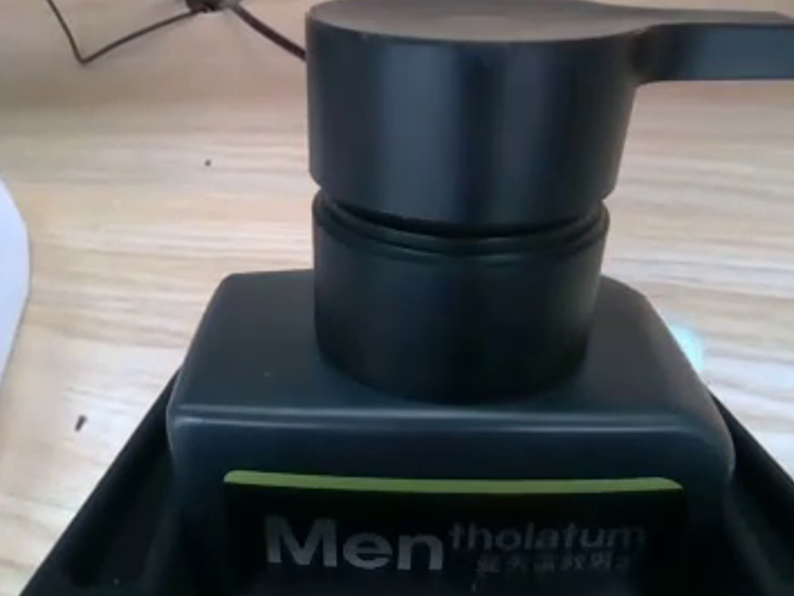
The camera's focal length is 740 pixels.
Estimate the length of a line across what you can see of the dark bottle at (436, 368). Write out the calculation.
True size ≈ 6.7 cm
Endpoints: (200, 325), (723, 422)
Size in pixels = √((723 - 200)² + (422 - 325)²) = 532 px
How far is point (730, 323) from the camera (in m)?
0.248
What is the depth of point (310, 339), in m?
0.096
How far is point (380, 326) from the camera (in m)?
0.082
